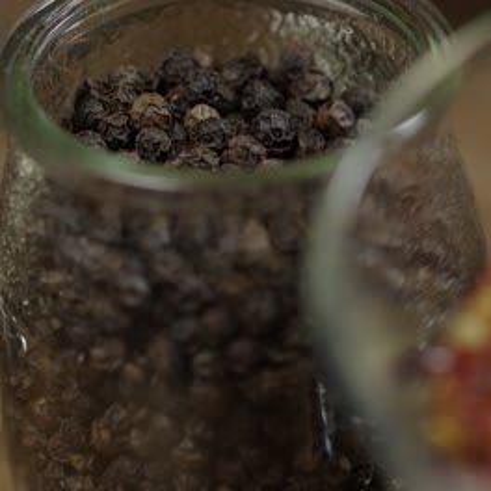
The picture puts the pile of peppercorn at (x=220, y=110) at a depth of 0.26 m.
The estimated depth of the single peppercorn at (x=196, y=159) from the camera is 0.25 m.
